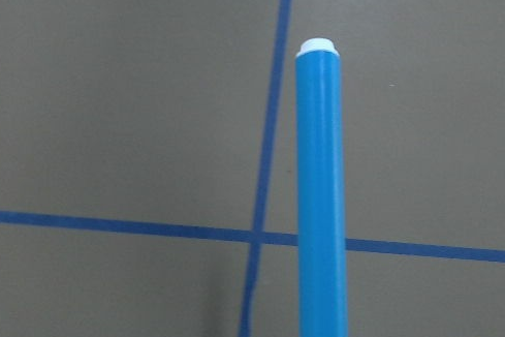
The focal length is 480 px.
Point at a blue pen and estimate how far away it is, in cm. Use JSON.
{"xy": [321, 245], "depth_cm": 13.9}
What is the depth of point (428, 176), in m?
0.405
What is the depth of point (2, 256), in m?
0.385
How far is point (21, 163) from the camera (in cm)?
39.1
